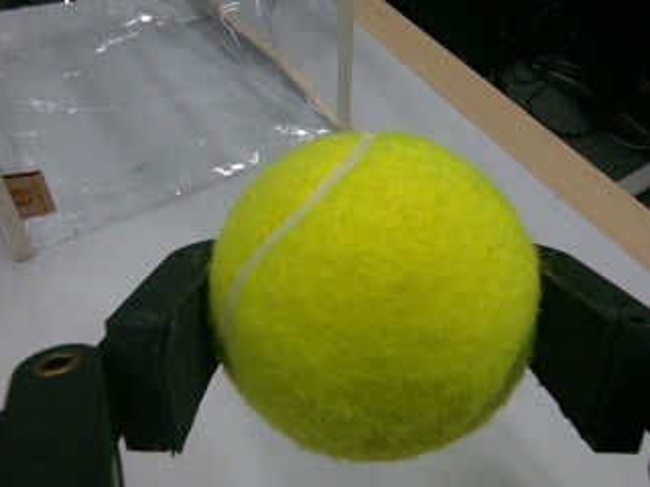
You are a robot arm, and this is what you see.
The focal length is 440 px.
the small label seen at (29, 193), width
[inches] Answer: around 0.7 in
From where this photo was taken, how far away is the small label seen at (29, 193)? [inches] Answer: around 9.2 in
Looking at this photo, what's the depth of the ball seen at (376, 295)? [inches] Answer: around 2.6 in
